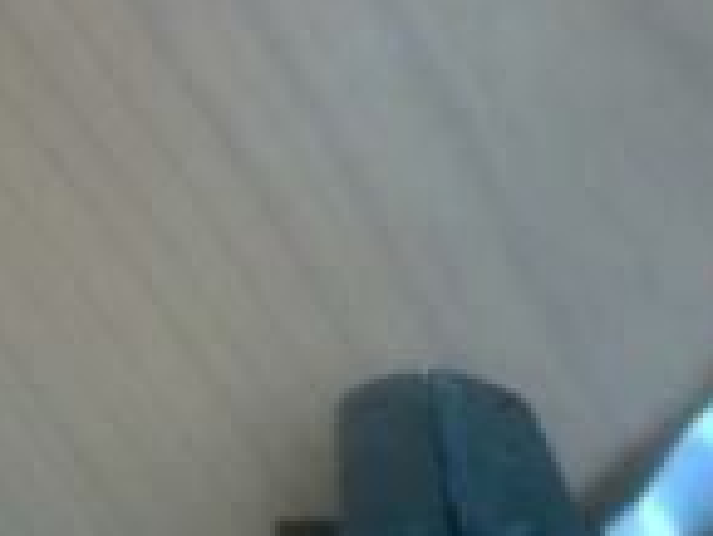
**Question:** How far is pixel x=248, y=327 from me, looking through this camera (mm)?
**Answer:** 117

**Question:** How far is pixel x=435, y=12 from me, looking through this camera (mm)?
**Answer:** 127

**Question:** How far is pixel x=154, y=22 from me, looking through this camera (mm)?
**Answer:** 124

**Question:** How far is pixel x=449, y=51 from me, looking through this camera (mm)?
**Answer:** 126

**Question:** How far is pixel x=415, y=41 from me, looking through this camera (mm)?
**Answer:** 126

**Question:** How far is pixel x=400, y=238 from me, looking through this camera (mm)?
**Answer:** 120

